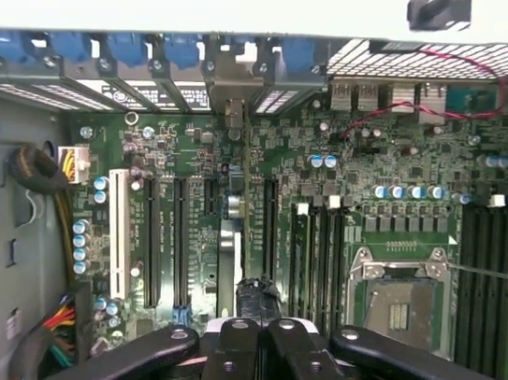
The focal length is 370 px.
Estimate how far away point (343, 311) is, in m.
0.263
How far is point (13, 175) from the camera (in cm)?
18.6
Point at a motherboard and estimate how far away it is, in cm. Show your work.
Position in the image: (321, 203)
Opposite edges: (75, 216), (461, 226)
Apparent span = sqrt((461 - 75)^2 + (226 - 216)^2) = 386 px
Physical span: about 27.3 cm
Distance from the camera = focal length * physical span / apparent span = 370 * 27.3 / 386 = 26.2 cm
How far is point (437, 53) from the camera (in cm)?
14.4
